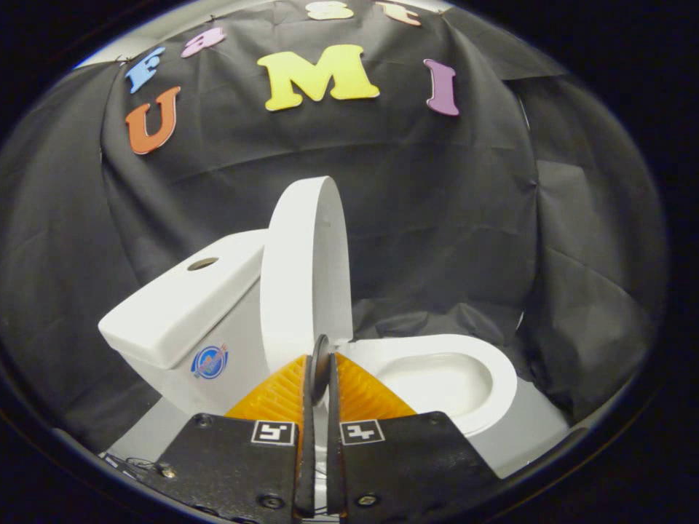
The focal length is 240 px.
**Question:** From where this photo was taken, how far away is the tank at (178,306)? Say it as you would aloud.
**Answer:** Seventeen centimetres.

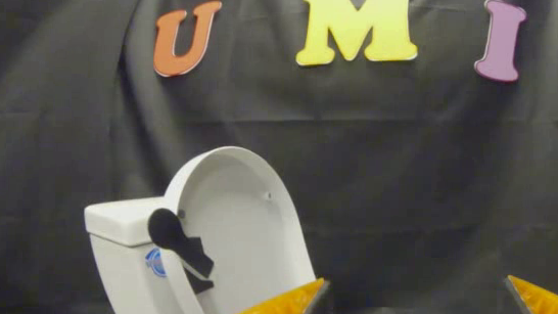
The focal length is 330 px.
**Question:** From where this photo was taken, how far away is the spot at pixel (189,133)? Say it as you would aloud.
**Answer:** One hundred twenty-eight centimetres.

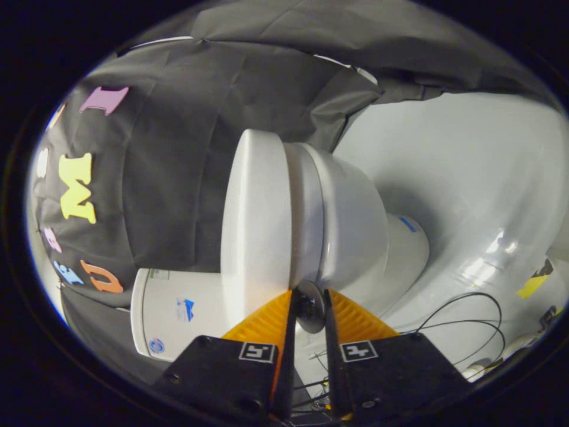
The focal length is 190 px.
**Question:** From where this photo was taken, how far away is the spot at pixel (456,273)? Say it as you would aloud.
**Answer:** Twenty-six centimetres.

